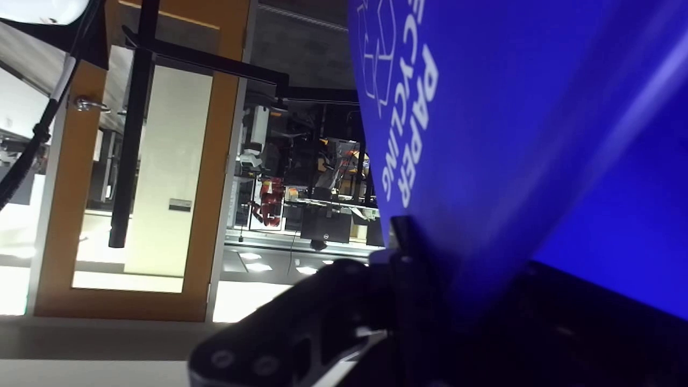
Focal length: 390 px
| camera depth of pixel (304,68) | 127.8in |
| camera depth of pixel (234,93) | 108.0in |
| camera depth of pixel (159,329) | 102.1in |
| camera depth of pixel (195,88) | 114.1in |
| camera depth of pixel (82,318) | 95.3in |
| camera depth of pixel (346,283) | 4.5in |
